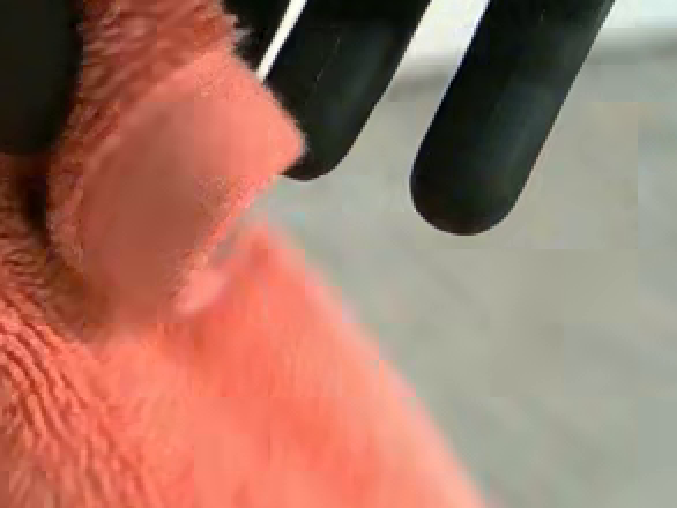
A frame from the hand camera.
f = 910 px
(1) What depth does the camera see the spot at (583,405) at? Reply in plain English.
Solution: Roughly 69.2 centimeters from the viewpoint.
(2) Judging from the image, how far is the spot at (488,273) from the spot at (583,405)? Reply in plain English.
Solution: ~12.7 centimeters
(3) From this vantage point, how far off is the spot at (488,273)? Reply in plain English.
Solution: That's 76.0 centimeters.
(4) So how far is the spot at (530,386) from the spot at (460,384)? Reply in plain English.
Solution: Looks like 4.9 centimeters.
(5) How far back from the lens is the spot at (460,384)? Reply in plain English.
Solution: Close to 71.1 centimeters.
